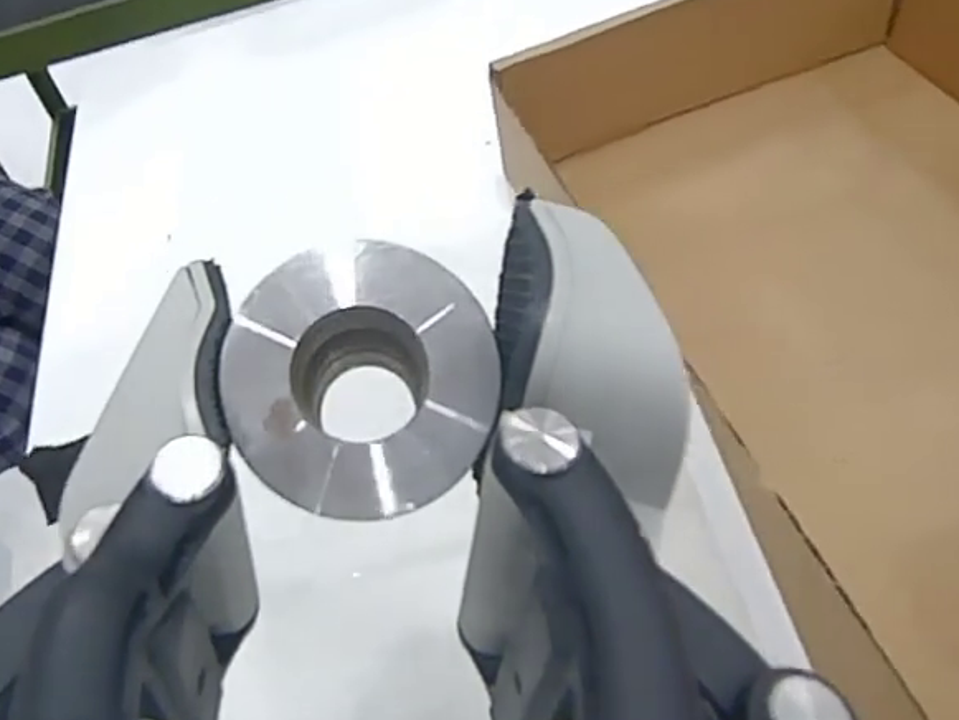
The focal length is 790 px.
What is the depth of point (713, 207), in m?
0.35
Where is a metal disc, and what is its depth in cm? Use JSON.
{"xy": [327, 314], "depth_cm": 10.8}
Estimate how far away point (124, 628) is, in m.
0.07
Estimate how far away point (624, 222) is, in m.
0.35
